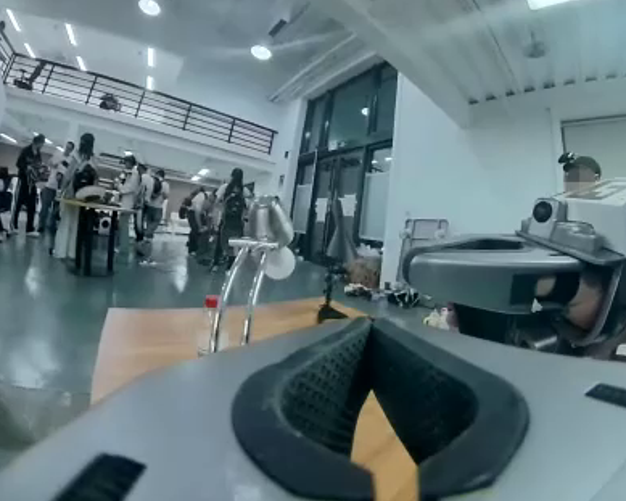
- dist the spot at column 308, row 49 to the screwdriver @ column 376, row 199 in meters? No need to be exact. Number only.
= No screwdriver in view
- Find the depth of the lamp @ column 269, row 223. In meters, please. No need to be exact. Number only.
= 0.3
